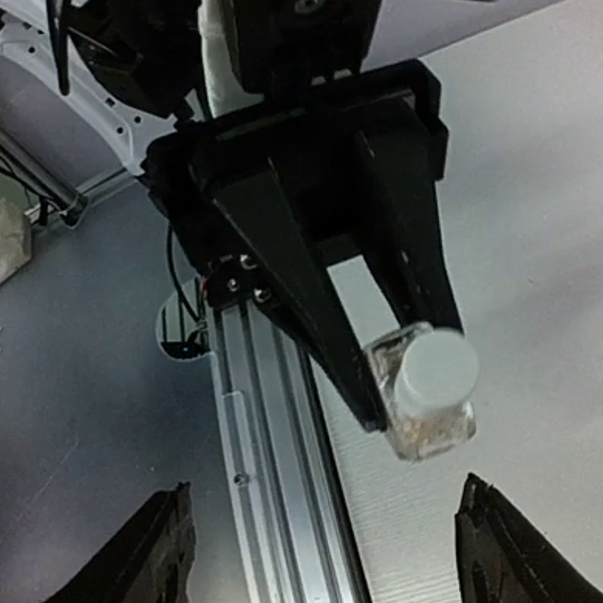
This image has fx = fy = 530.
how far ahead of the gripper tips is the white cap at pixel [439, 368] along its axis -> ~1.3 inches
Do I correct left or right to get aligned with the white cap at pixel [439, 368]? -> right
